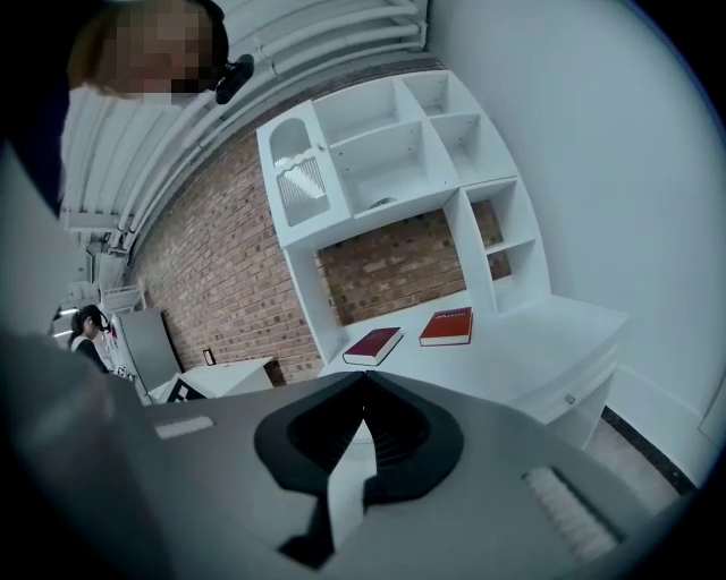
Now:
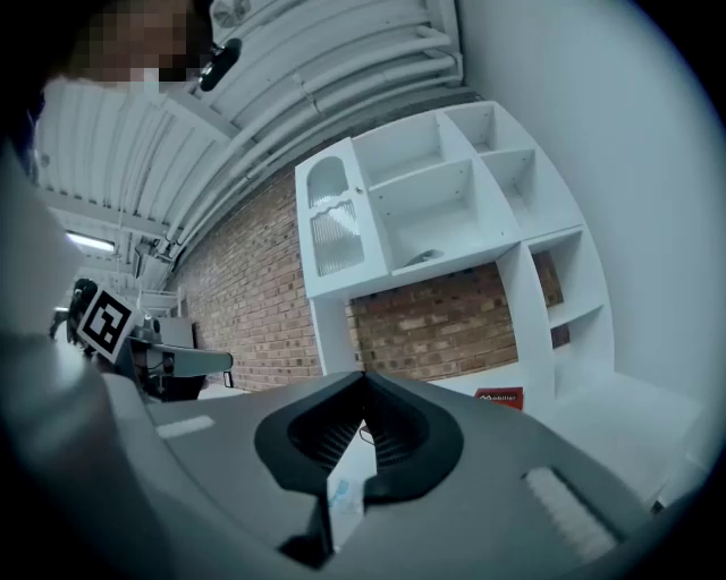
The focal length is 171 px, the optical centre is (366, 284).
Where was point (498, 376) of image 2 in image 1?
[450, 301]
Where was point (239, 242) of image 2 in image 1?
[198, 215]
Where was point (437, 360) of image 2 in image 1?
[399, 295]
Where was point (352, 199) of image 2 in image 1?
[315, 157]
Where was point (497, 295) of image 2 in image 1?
[445, 236]
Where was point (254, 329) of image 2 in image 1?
[226, 298]
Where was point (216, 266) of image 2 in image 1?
[175, 246]
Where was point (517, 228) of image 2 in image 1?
[457, 178]
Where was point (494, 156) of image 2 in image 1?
[442, 119]
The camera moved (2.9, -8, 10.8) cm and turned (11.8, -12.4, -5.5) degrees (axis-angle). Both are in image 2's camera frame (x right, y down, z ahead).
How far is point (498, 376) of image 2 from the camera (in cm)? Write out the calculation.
Match in image 1: (450, 301)
Lens distortion: too large to triangulate
Estimated depth: about 52.3 cm
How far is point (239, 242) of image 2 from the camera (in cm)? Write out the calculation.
Match in image 1: (198, 215)
Lens distortion: too large to triangulate
Estimated depth: about 131.0 cm
